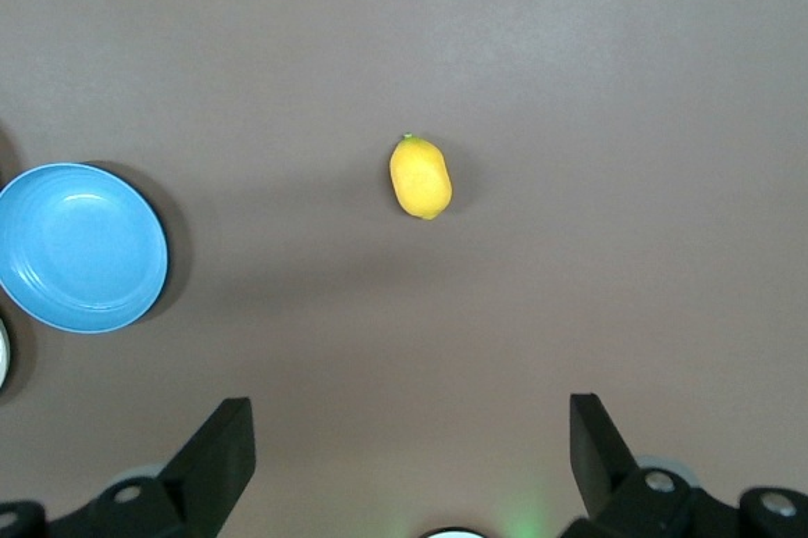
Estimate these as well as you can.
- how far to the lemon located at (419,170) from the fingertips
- 39.6 cm
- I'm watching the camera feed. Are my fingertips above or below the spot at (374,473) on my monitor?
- above
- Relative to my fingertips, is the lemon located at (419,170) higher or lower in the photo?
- higher
